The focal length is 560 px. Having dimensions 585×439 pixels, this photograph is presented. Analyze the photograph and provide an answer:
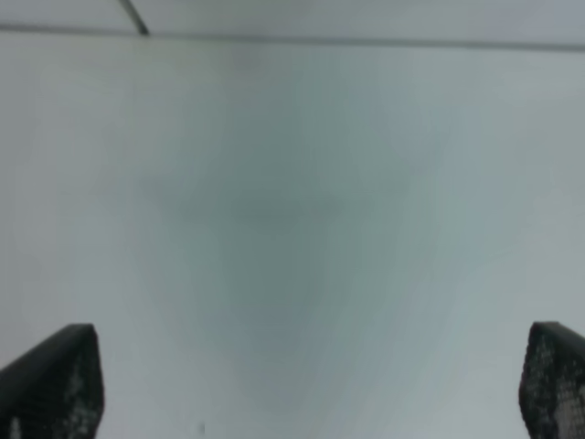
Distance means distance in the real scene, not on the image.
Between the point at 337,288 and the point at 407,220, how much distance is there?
0.06 meters

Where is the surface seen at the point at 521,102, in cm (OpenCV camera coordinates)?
(13.5, -7.0, 33.4)

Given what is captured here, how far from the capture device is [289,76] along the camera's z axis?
33.2cm

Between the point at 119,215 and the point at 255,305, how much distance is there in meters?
0.10

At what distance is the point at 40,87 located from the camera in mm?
328

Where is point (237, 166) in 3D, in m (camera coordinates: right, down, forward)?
(-0.034, -0.032, 0.329)

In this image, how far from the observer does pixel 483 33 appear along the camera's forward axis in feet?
1.05

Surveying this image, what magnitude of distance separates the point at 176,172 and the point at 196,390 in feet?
0.42

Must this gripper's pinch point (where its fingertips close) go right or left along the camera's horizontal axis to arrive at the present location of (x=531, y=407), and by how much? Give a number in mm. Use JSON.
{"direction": "right", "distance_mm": 46}

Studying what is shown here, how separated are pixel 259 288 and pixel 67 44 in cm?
18.2

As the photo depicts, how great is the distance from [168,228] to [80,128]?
3.04 inches

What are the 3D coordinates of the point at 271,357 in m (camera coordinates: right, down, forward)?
(-0.013, 0.080, 0.326)

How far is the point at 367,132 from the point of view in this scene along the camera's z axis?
0.33 m

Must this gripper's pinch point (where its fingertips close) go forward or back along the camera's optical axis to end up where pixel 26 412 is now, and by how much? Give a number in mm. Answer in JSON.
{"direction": "back", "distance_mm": 24}

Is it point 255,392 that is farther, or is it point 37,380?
point 255,392

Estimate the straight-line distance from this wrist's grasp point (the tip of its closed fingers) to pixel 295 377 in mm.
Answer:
215

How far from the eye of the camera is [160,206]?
12.87 inches

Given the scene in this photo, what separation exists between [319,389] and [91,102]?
0.21 metres

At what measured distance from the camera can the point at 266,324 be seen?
1.070ft

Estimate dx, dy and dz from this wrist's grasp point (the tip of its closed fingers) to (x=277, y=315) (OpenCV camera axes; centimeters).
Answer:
(-1.2, 2.6, 20.6)

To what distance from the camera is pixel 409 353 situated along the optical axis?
0.33 m

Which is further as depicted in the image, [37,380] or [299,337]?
[299,337]

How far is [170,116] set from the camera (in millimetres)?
329

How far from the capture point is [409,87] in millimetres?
333
